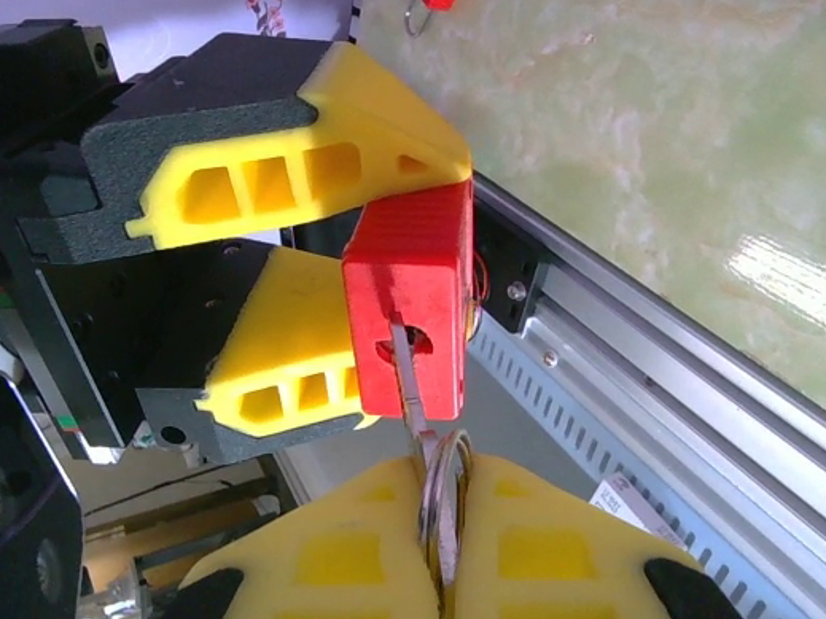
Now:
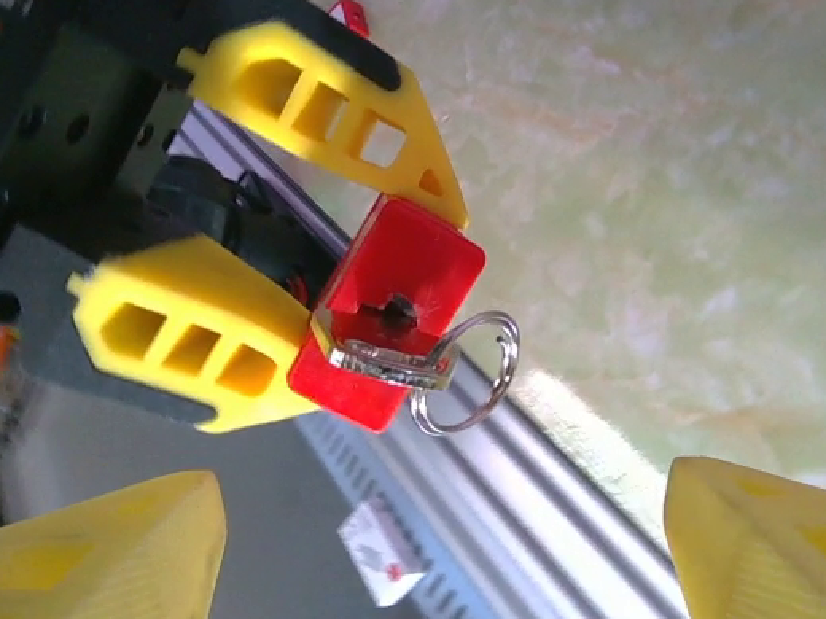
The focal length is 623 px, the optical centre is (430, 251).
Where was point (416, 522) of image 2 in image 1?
[661, 491]
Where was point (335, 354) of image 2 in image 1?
moved
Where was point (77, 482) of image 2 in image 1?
[332, 456]
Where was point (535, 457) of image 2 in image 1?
[795, 423]
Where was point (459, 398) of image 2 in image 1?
[683, 361]
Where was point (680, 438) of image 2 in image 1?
out of view
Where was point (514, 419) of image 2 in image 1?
[758, 381]
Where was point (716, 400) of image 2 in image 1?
out of view
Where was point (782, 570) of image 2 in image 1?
on the gripper
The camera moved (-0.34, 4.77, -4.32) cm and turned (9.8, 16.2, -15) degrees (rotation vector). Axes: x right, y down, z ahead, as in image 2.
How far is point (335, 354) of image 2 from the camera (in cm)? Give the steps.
In image 1: it moved, so can't triangulate
Estimated depth: about 9.5 cm
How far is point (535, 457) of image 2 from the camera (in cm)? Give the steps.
In image 1: (795, 423)
Lens distortion: small
Corrected for the turn = (795, 423) rotated by (-9.8, -16.2, 15) degrees = (540, 584)
Parallax in y = 584 - 457 = 127 px
Pixels from centre = 584 - 251 = 333 px
Depth = (focal length * move down - pixels from centre * move ahead) / parallax = (623 * 4.77 - 333 * (-4.32)) / 127 = (2971.71 - (-1438.56)) / 127 = 4410.27 / 127 = 34.7 cm
